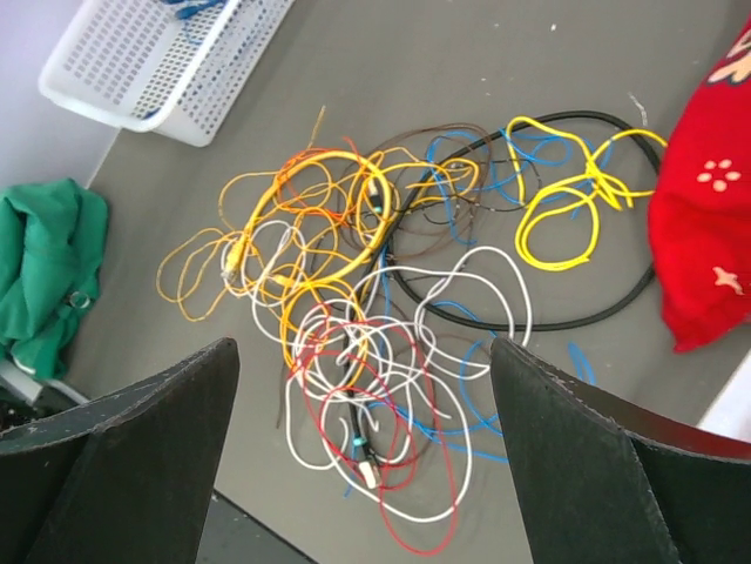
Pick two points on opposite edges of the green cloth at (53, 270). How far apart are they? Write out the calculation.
Real size ≈ 24.7 cm
Edge pixels: (53, 182), (53, 376)
Size in pixels = 376 − 182 = 194 px
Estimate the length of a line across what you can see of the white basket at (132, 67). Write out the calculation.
Real size ≈ 27.4 cm
Edge pixels: (42, 73), (249, 73)
Size in pixels = 249 − 42 = 207 px
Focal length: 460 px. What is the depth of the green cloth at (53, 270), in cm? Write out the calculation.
Depth = focal length × real size / size in pixels = 460 × 24.7 / 194 = 58.6 cm
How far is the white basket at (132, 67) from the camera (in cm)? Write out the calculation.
Depth = focal length × real size / size in pixels = 460 × 27.4 / 207 = 60.9 cm
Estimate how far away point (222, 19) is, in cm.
51.1
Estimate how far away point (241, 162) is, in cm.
57.9
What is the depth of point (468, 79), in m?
0.502
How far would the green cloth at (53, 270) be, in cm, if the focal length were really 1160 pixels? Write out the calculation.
Depth = focal length × real size / size in pixels = 1160 × 24.7 / 194 = 147.7 cm
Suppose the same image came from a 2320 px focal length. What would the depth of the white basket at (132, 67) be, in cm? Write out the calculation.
Depth = focal length × real size / size in pixels = 2320 × 27.4 / 207 = 307.1 cm
